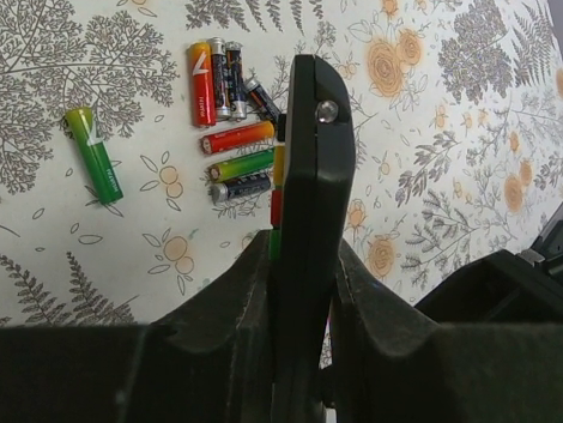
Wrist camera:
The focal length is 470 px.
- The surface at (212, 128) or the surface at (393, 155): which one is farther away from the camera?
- The surface at (393, 155).
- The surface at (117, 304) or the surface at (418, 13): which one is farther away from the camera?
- The surface at (418, 13).
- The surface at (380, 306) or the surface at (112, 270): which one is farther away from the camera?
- The surface at (112, 270).
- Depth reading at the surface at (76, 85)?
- Approx. 0.211m.
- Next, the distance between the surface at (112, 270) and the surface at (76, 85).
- Approx. 0.084m.
